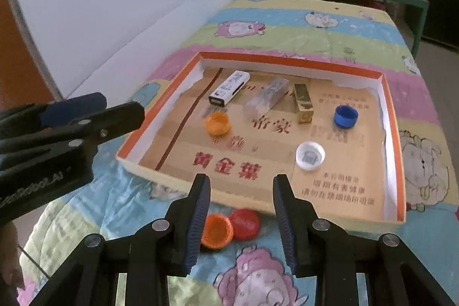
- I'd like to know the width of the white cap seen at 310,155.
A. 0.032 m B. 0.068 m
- A
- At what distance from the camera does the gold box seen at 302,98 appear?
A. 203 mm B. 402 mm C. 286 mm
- C
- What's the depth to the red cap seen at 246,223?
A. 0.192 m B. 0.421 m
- A
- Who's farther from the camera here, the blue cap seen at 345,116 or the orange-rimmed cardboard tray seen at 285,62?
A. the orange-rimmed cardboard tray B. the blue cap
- A
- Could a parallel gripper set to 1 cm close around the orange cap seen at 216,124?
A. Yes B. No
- B
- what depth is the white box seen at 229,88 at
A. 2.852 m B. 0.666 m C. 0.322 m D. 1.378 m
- C
